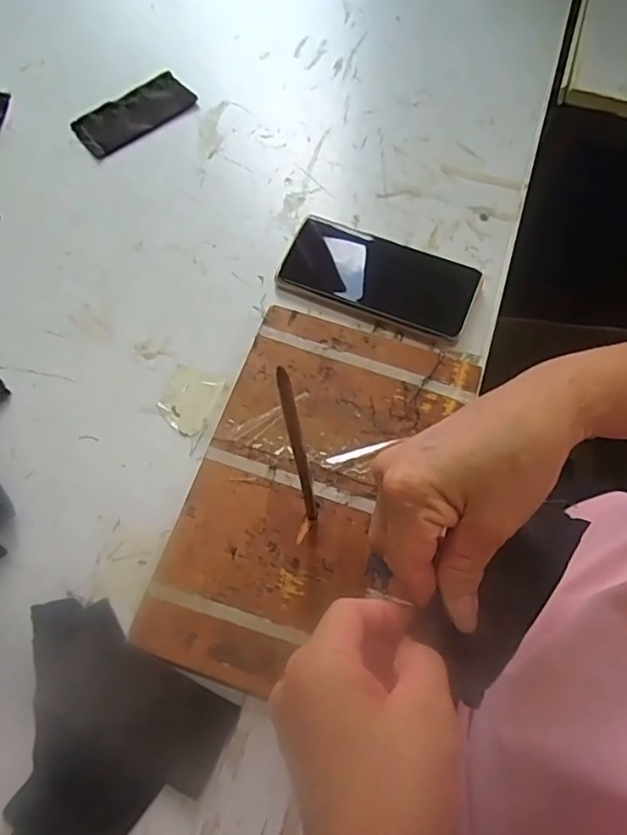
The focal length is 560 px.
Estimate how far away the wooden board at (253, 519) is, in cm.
40.8
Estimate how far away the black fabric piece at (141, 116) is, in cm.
54.9
